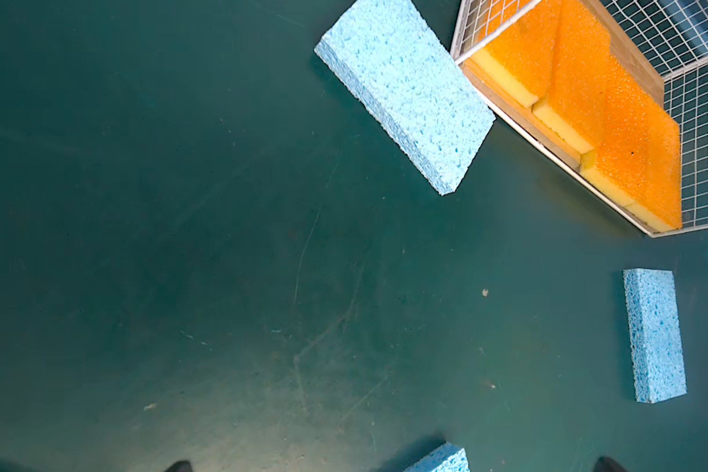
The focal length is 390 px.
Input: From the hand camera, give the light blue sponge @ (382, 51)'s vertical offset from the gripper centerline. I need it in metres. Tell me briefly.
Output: Around 0.075 metres up, I think.
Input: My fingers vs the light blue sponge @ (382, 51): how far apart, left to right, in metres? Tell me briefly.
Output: 0.007 metres to the left.
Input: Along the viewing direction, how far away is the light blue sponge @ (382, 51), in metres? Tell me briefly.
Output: Somewhere near 0.237 metres.
